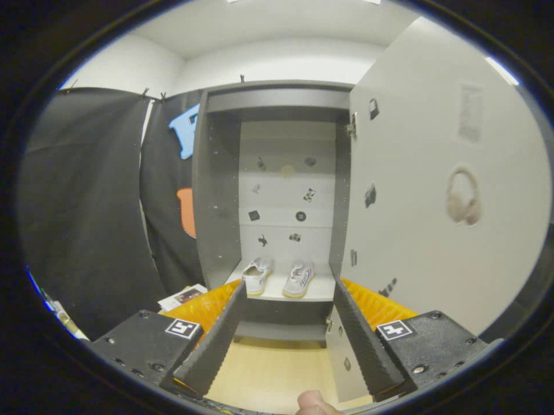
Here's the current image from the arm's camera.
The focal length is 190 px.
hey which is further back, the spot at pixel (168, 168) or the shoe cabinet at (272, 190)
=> Between the spot at pixel (168, 168) and the shoe cabinet at (272, 190), the one lying at greater depth is the spot at pixel (168, 168).
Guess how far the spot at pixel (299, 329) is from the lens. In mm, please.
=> The spot at pixel (299, 329) appears at a camera distance of 486 mm.
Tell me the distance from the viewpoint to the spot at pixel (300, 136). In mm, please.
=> The camera sees the spot at pixel (300, 136) at a depth of 627 mm.
